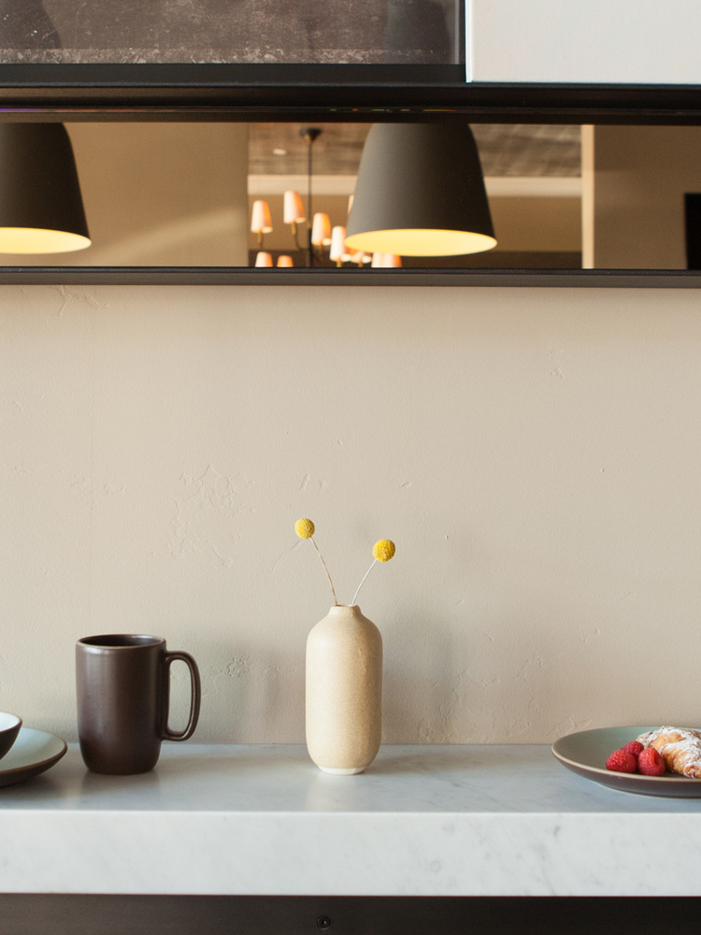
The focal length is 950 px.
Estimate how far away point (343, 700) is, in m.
1.042
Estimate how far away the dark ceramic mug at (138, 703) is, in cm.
103.7
